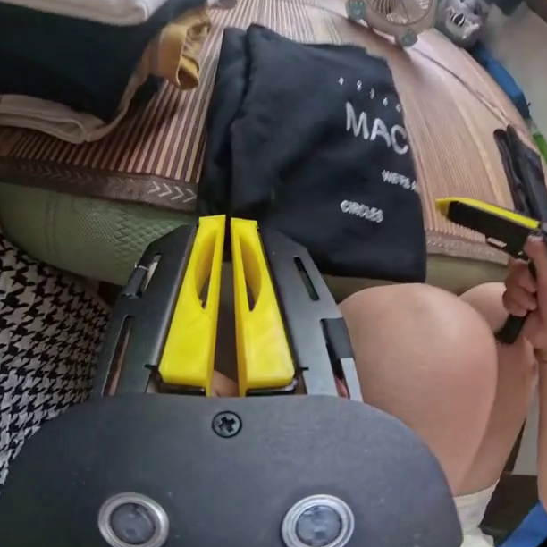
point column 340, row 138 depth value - 29 cm
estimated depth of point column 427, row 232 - 33 cm
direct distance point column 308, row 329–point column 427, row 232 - 33 cm
